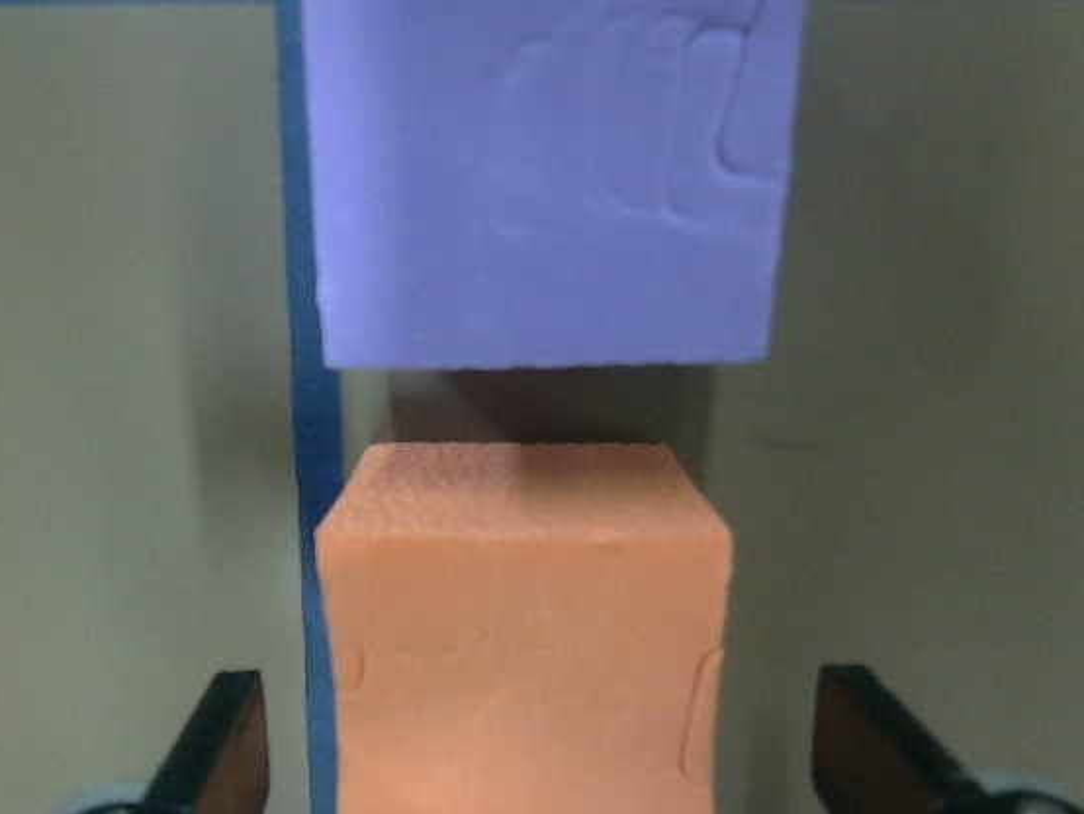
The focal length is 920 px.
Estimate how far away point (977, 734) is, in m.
0.20
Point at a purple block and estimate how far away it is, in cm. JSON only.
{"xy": [550, 177], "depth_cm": 11.4}
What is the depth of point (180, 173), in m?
0.17
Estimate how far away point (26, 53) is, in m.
0.17
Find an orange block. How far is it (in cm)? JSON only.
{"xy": [525, 597], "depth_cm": 13.0}
